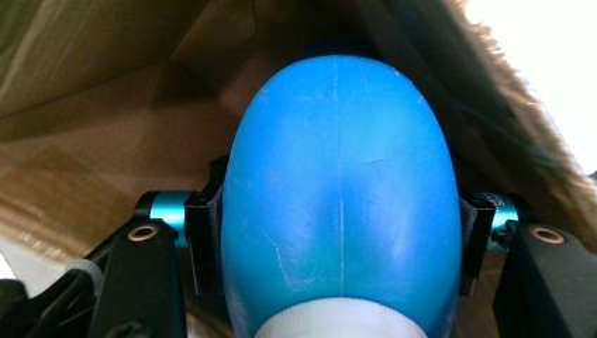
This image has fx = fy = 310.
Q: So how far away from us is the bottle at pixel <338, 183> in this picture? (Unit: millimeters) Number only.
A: 65
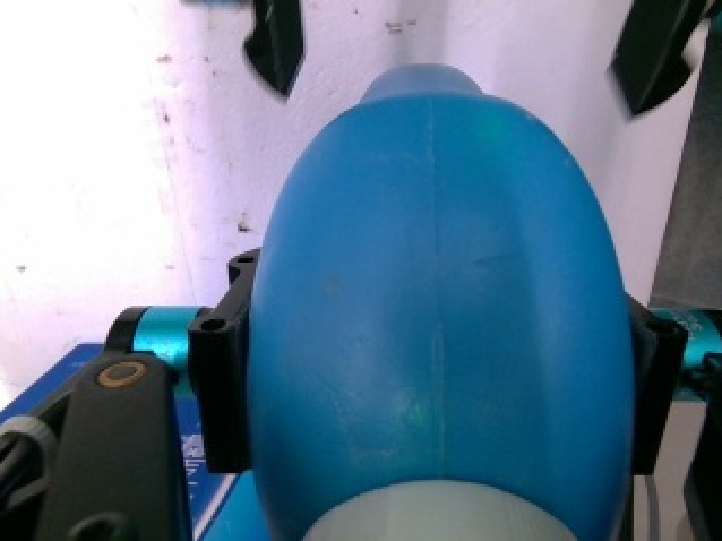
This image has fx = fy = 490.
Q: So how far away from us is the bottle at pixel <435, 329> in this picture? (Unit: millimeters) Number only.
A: 66
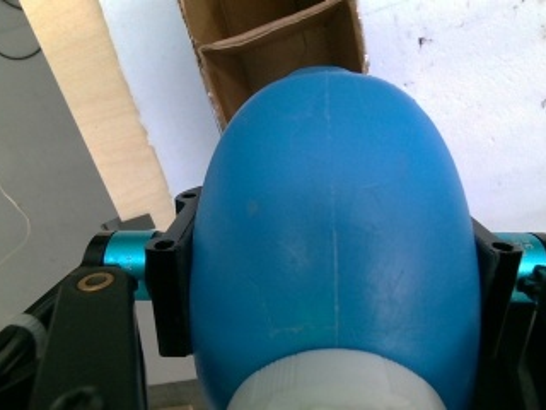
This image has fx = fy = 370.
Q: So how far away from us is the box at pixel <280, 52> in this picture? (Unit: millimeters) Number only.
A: 374
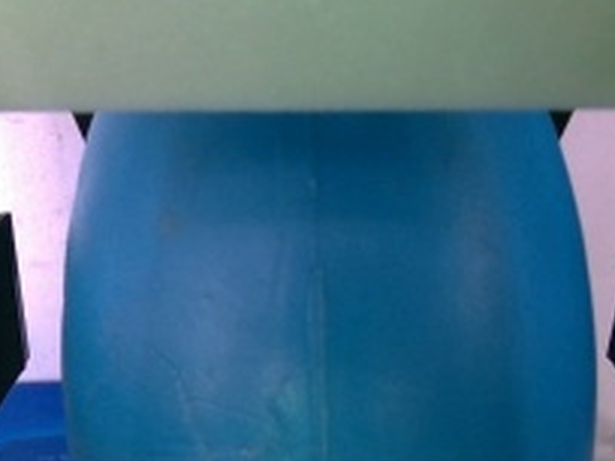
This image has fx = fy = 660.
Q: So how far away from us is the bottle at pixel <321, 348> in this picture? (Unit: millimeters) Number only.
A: 61
